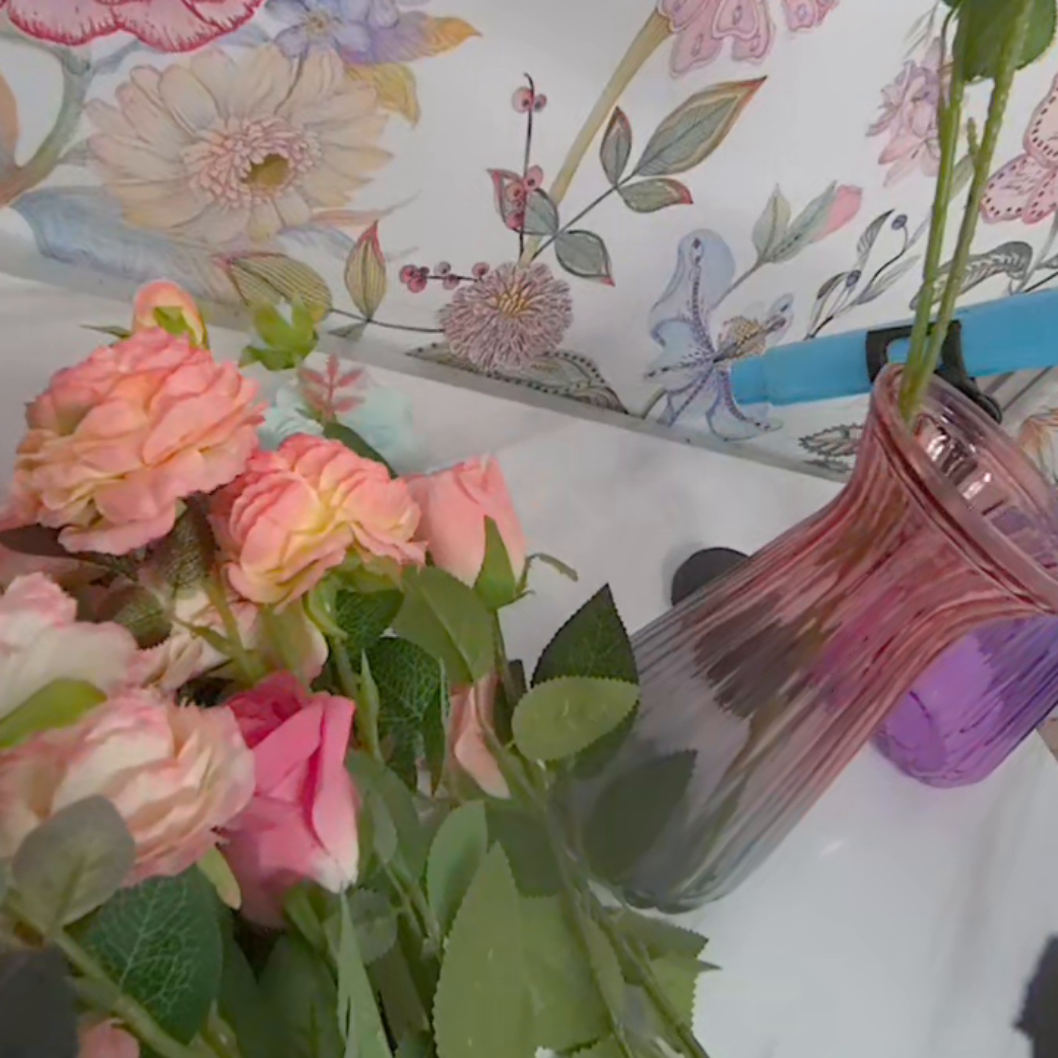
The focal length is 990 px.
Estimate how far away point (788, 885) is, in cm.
47.5
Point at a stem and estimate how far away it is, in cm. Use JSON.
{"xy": [659, 25], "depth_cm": 51.2}
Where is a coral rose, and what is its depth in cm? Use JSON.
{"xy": [149, 418], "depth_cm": 26.8}
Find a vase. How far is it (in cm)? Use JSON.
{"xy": [952, 547], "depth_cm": 30.4}
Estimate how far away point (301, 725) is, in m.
0.255
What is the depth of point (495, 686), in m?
0.371
